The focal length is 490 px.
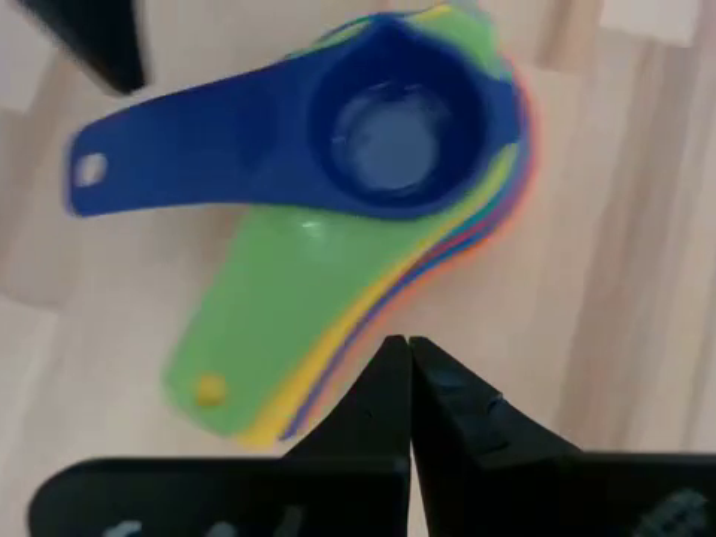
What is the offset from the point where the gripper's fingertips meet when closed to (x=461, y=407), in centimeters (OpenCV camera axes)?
(0.4, 0.1, -3.8)

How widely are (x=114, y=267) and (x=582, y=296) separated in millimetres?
192

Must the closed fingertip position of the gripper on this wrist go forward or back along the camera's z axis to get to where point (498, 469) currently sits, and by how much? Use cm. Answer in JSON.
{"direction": "back", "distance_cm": 5.4}

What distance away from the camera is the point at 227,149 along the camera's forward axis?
0.132 m

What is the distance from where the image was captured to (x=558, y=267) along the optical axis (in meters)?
0.195

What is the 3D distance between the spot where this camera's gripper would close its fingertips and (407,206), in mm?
40

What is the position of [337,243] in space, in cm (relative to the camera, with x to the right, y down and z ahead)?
(-0.5, -0.6, 12.8)

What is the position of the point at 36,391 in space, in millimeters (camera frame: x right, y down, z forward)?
(-130, 50, 195)

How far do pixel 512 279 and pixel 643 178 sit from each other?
7.1 cm

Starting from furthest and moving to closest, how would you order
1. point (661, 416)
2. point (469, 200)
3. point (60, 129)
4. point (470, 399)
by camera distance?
point (60, 129) > point (661, 416) > point (469, 200) > point (470, 399)

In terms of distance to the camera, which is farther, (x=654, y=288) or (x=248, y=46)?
(x=248, y=46)

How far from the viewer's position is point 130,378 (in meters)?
0.195

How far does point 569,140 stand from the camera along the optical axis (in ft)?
0.665

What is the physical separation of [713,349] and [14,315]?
28.3 cm

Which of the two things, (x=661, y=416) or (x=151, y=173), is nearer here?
(x=151, y=173)

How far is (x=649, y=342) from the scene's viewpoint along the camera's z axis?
189 mm

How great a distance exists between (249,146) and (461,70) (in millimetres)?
62

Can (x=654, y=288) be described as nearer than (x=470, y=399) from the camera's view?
No

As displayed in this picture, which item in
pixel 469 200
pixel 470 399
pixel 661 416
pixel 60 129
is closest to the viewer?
pixel 470 399

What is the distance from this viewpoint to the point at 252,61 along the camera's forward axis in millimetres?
213

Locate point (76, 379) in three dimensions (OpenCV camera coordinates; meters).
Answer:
(-0.113, 0.045, 0.195)

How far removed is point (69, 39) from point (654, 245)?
0.212 metres

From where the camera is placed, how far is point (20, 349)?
0.198 m

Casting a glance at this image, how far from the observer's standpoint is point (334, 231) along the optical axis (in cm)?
12.9

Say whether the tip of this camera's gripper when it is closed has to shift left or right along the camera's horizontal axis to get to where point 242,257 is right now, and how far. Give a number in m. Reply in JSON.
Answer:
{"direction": "left", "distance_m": 0.043}

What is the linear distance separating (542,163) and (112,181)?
161 mm

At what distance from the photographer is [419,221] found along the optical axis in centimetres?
12.8
